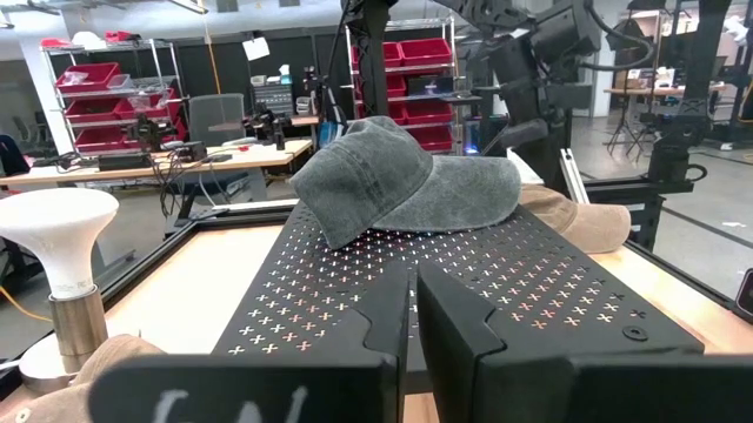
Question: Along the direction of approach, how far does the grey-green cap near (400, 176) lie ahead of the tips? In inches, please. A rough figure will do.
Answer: 8 inches

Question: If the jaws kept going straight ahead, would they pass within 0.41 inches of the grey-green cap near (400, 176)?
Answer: no

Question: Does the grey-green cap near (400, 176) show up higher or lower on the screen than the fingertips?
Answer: higher

